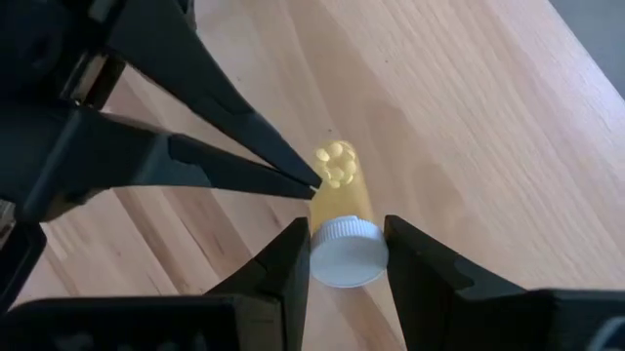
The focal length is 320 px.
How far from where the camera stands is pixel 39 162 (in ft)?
0.243

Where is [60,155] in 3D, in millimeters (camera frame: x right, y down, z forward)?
(-63, -5, 76)

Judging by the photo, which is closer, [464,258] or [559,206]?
[464,258]

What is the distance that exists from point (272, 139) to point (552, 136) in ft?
0.585

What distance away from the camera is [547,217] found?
190mm

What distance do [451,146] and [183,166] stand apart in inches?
6.10

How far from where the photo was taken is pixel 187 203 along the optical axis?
33.7 centimetres

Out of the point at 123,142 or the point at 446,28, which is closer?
the point at 123,142

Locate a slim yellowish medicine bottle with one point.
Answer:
[341,189]

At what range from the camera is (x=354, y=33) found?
193mm

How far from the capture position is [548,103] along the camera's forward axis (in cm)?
19.3

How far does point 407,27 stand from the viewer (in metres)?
0.193

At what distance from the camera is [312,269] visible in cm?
9.7

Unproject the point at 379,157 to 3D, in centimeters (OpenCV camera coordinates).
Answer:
(3.6, -1.1, 19.0)

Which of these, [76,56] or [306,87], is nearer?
[76,56]

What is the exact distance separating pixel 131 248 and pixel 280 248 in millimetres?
324

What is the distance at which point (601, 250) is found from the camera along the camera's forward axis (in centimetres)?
19.0

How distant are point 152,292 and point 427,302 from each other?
344 millimetres
